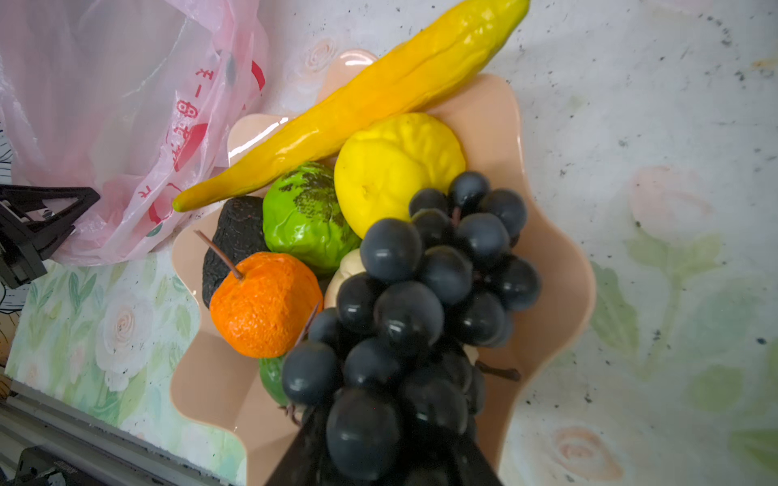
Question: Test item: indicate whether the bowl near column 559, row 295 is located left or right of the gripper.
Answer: The lateral correction needed for the bowl near column 559, row 295 is to the right.

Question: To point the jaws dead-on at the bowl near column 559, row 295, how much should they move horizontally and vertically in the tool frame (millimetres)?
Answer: The in-plane displacement from the gripper axis to the bowl near column 559, row 295 amounts to 73mm right and 26mm up.

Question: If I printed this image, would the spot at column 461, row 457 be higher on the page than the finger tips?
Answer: No.

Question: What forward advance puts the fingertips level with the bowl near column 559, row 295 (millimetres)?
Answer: The approach-axis offset between the TCP and the bowl near column 559, row 295 is 29mm.

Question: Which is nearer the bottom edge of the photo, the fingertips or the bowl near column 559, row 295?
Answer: The fingertips are nearer the bottom of the photo than the bowl near column 559, row 295.

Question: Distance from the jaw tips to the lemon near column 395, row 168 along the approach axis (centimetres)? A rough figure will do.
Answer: The approach-axis offset between the TCP and the lemon near column 395, row 168 is 7cm.

